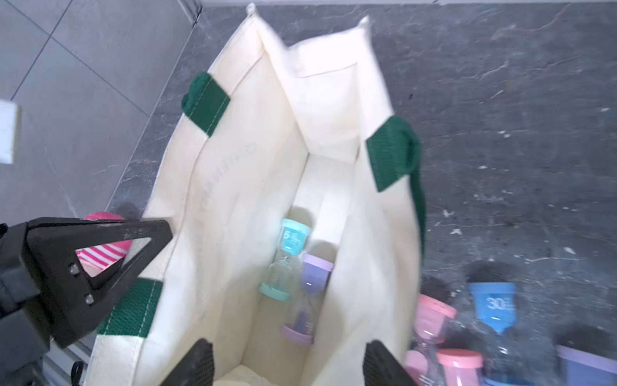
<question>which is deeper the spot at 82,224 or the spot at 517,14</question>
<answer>the spot at 517,14</answer>
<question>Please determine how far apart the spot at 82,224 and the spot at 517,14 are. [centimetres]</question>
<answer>Best guess: 59.9 cm.</answer>
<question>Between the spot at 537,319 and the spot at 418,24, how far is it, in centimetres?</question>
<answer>About 43.5 cm, straight-line.</answer>
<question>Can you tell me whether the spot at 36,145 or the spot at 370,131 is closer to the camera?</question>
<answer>The spot at 370,131, it seems.</answer>
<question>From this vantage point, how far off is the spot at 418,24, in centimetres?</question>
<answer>That's 46.5 cm.</answer>
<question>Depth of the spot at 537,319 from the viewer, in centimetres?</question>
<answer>About 30.3 cm from the camera.</answer>
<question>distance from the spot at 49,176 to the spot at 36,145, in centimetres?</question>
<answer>Approximately 5.5 cm.</answer>
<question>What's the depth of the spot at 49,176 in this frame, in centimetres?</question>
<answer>It's 46.1 cm away.</answer>
